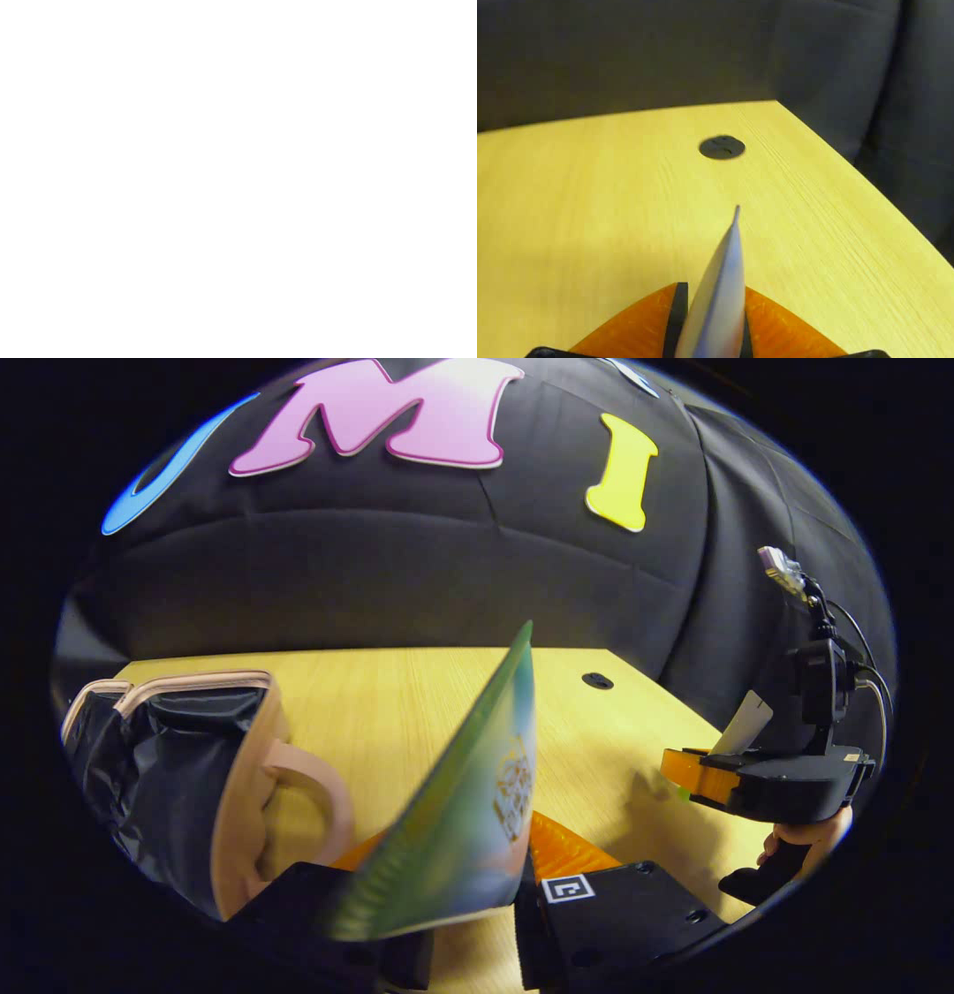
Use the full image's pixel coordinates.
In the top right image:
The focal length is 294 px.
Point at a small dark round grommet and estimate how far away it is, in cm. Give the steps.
Location: (721, 147)
Opposite edges: (699, 147), (745, 147)
Span in pixels = 745 − 699 = 46 px
Real span ≈ 5.4 cm
Distance from the camera = focal length × real span ÷ span in pixels = 294 × 5.4 ÷ 46 = 34.5 cm
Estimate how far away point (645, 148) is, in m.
0.345
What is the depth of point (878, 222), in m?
0.228
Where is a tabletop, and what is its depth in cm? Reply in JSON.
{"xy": [555, 212], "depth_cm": 24.8}
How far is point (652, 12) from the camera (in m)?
0.322
